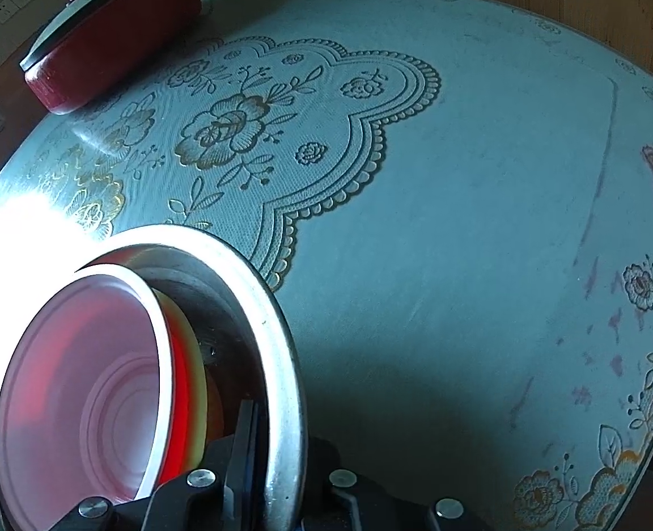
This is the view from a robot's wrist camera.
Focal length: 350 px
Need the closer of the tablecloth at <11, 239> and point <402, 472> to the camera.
point <402, 472>
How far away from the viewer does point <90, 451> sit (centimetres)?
12.3 centimetres
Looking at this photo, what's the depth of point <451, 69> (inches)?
9.4 inches
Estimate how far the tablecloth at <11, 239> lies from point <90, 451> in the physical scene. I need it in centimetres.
37.3 centimetres
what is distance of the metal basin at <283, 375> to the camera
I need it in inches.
3.4 inches
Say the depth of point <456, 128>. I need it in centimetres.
20.7 centimetres
